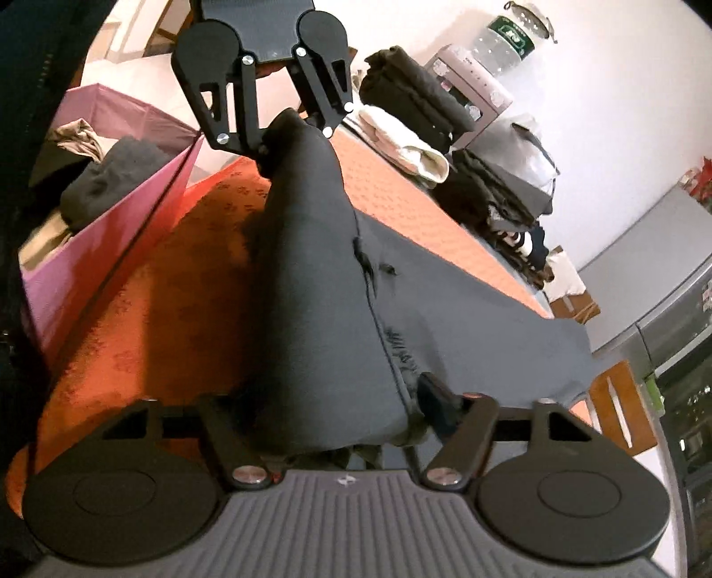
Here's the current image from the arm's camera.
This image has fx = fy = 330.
Prompt: distance camera point <596, 392>
(Unit: inches)
Response: 42 inches

Prompt: How far is point <170, 415> to point <350, 107>? (Unit: inches)
Response: 9 inches

Prompt: From the camera, how far is point <343, 154>? (Unit: inches)
Response: 18 inches

Prompt: depth from camera for point <170, 415>
(Unit: inches)
Response: 3 inches

Prompt: Say the depth of point <333, 30>. (Unit: inches)
Response: 7 inches

Prompt: How far apart, point to point, are point <343, 154> and point <333, 30>? (Unit: inches)
Response: 11 inches

